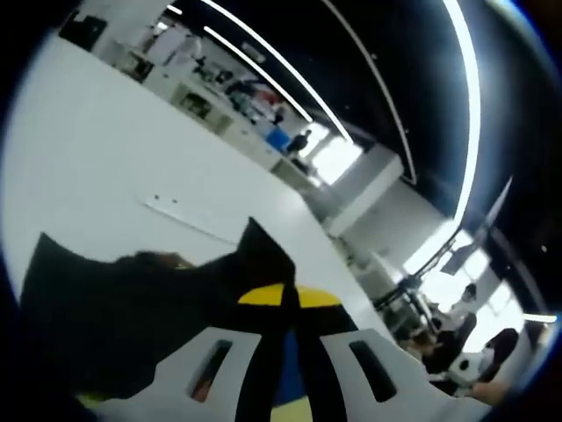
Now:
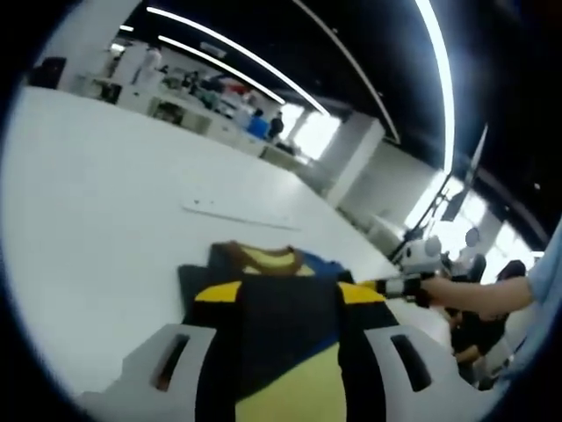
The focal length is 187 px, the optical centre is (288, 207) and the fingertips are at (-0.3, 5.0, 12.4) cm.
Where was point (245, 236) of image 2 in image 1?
[195, 250]
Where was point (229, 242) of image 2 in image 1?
[169, 254]
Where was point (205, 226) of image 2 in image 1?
[154, 228]
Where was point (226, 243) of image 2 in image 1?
[162, 254]
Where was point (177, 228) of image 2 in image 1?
[120, 222]
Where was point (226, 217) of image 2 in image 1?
[183, 223]
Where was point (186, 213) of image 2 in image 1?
[142, 209]
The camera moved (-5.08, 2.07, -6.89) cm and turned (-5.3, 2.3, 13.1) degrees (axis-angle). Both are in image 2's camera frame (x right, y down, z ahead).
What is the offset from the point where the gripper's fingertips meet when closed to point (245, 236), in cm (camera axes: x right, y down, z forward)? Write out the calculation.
In image 1: (195, 250)
Lens distortion: too large to triangulate
Estimated depth ~ 30.5 cm
Right of the camera ~ -7.2 cm
Down from the camera ~ 4.8 cm
Offset = (right, down, depth) - fingertips = (-7.2, 4.8, 30.5) - (-0.3, 5.0, 12.4) = (-6.9, -0.2, 18.1) cm
Between the fingers? no
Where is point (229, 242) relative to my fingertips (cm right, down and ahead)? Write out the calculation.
In image 1: (169, 254)
Lens distortion: too large to triangulate
Estimated depth ~ 25.6 cm
Right of the camera ~ -8.4 cm
Down from the camera ~ 5.0 cm
Offset = (right, down, depth) - fingertips = (-8.4, 5.0, 25.6) - (-0.3, 5.0, 12.4) = (-8.1, 0.0, 13.2) cm
Between the fingers? no
